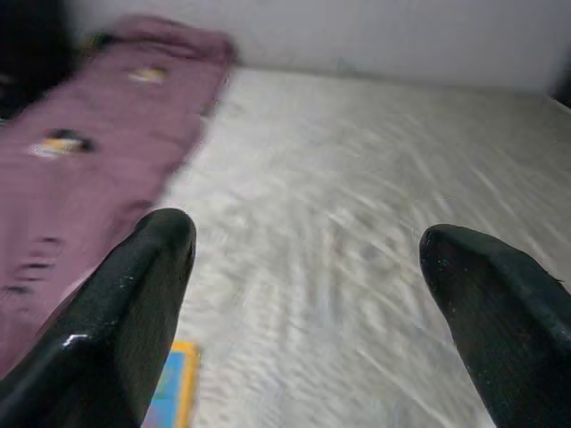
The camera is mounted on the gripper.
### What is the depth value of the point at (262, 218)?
694 mm, roughly.

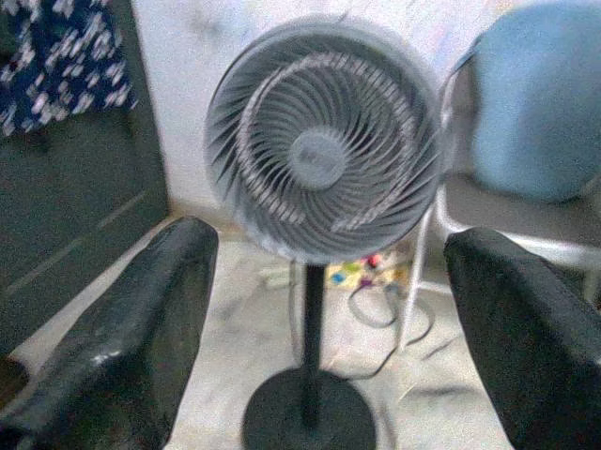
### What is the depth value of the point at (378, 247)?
428 mm, roughly.

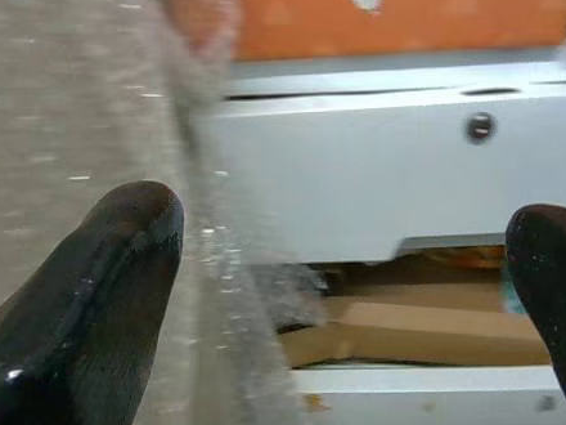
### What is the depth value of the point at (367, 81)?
382 mm, roughly.

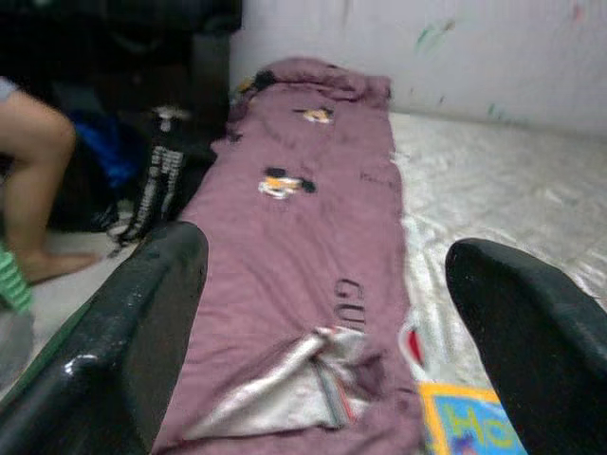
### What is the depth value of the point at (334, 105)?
1298 mm, roughly.

